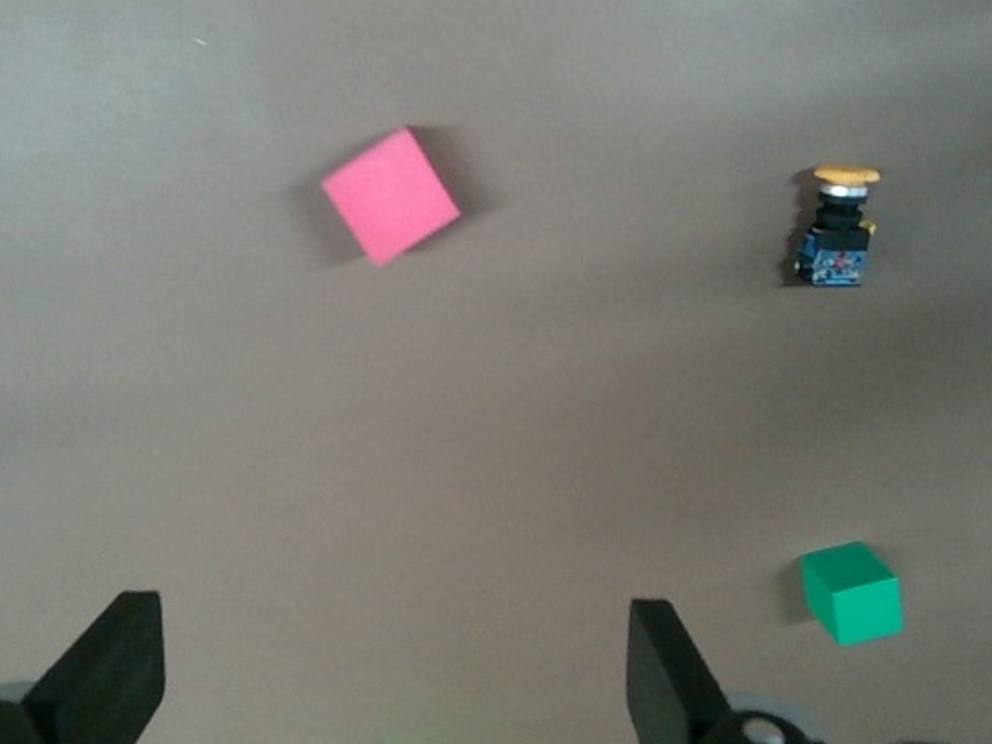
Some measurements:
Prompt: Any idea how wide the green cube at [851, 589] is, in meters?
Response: 0.064 meters

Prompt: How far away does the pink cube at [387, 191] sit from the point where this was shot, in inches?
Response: 18.3 inches

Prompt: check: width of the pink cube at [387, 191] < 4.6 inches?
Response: Yes

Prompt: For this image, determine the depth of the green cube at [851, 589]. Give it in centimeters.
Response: 57.4 centimeters

